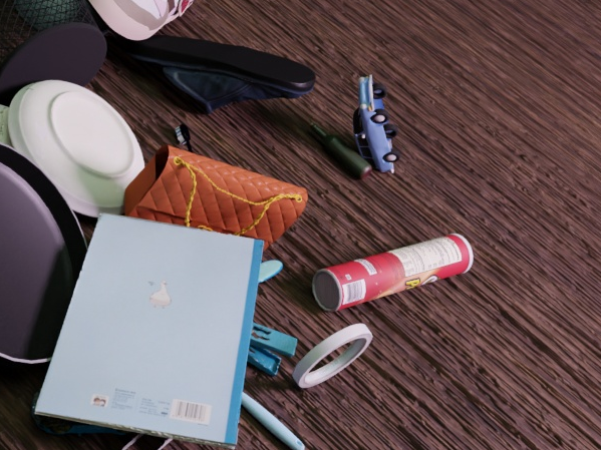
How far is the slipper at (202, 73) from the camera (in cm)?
121.0
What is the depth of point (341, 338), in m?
0.945
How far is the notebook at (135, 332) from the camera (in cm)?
89.4
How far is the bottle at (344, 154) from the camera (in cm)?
123.7
